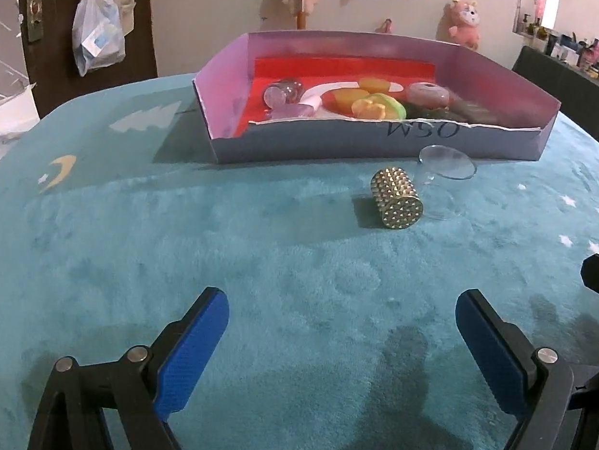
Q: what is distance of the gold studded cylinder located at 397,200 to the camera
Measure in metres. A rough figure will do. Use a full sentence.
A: Along the camera's viewing axis, the gold studded cylinder located at 397,200 is 0.16 m out.
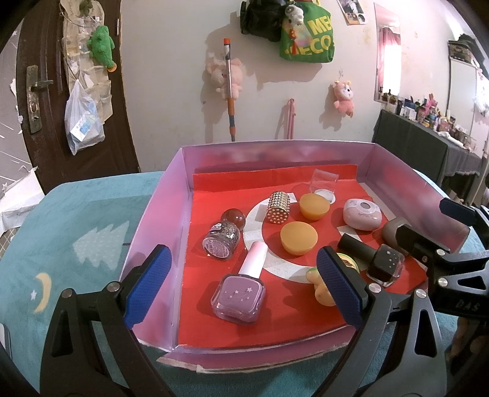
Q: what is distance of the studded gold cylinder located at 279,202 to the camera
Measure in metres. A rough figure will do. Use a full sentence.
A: Along the camera's viewing axis, the studded gold cylinder located at 279,202 is 0.21 m out.
